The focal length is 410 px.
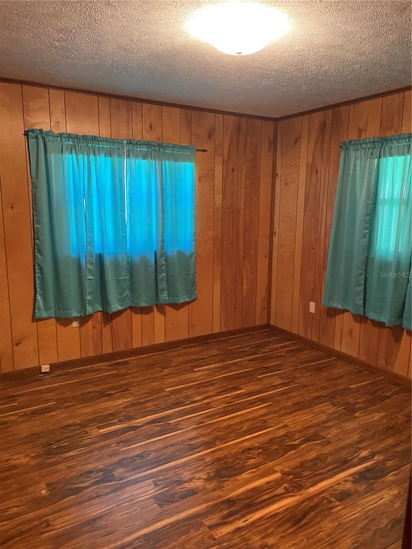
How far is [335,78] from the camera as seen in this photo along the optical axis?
306 cm

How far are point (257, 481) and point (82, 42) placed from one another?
2685mm

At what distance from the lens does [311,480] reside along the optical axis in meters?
2.26

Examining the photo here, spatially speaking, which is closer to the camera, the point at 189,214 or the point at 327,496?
the point at 327,496

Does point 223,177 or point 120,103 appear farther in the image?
point 223,177

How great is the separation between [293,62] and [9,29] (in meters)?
1.71

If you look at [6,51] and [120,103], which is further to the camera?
[120,103]

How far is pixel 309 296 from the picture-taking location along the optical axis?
4.36m

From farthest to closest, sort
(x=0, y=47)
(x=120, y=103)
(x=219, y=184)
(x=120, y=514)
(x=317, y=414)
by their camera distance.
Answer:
(x=219, y=184) → (x=120, y=103) → (x=317, y=414) → (x=0, y=47) → (x=120, y=514)

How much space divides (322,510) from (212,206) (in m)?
2.96

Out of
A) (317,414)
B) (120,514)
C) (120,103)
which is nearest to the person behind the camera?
(120,514)

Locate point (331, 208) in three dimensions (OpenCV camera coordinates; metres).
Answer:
(1.22, -0.64, 4.01)

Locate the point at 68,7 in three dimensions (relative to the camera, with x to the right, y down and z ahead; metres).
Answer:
(-0.66, -1.28, 1.98)

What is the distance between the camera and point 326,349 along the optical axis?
419cm

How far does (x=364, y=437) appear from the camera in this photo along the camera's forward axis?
269cm

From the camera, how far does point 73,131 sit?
3.47m

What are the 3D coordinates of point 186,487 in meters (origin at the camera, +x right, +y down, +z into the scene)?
(-0.10, 1.13, 2.20)

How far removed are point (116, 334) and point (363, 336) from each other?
2.31m

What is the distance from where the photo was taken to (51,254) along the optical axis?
347 centimetres

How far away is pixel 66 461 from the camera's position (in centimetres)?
241

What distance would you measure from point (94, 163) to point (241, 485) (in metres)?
2.72

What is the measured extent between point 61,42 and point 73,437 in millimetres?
2420

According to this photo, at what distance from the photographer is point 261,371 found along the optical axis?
3.72m
